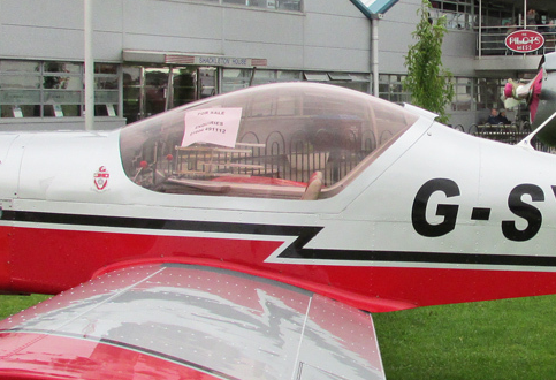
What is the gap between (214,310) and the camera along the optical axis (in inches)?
145

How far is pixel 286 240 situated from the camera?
447 cm

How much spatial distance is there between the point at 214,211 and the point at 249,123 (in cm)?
49

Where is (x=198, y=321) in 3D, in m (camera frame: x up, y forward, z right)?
(-0.51, 3.47, -0.30)

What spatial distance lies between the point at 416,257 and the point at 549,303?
128 inches

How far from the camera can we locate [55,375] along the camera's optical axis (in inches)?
105

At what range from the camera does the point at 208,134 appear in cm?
462

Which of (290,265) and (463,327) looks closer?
(290,265)

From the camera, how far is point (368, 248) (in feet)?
14.7

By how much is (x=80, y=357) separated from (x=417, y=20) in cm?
2584

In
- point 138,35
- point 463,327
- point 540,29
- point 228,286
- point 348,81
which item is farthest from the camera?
point 540,29

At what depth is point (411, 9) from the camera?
27246 millimetres

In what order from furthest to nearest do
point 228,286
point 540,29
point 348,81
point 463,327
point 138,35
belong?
point 540,29 > point 348,81 > point 138,35 > point 463,327 > point 228,286

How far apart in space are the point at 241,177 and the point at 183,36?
57.0 ft

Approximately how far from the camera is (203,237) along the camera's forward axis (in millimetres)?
4504

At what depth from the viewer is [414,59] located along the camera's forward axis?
22221mm

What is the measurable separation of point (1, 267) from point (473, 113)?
27.7 m

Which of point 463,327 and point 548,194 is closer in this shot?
point 548,194

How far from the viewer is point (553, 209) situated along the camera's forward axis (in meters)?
4.41

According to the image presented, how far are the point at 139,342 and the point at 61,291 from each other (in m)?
1.73

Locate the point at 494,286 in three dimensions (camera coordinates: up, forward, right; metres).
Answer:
(-0.51, 4.54, 1.15)

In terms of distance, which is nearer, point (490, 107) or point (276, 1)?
point (276, 1)

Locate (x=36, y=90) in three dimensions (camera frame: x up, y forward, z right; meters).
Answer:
(2.00, 18.86, -4.79)
